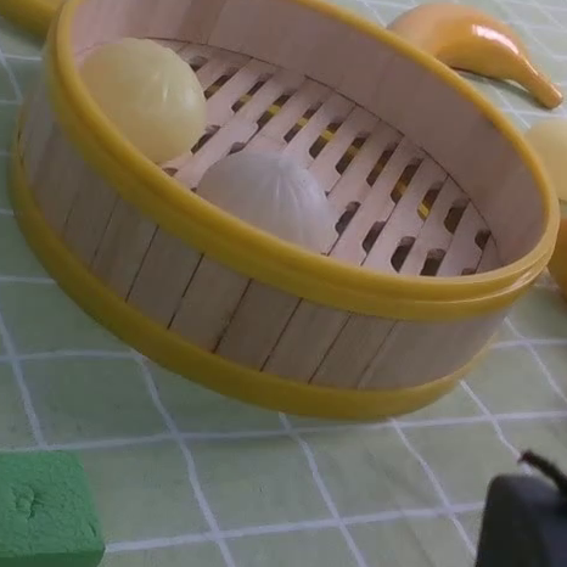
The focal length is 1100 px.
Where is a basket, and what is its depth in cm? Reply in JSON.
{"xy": [342, 332], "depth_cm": 37.4}
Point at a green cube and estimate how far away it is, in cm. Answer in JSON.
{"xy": [17, 545], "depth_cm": 27.3}
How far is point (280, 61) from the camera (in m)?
0.56
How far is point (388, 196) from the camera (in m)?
0.50
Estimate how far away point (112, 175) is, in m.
0.37
